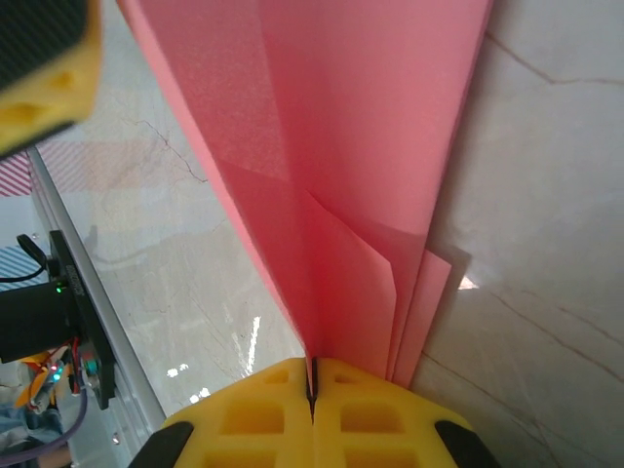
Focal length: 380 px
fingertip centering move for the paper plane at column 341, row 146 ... 0.5 cm right / 5.5 cm up
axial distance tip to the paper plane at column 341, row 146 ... 0.7 cm
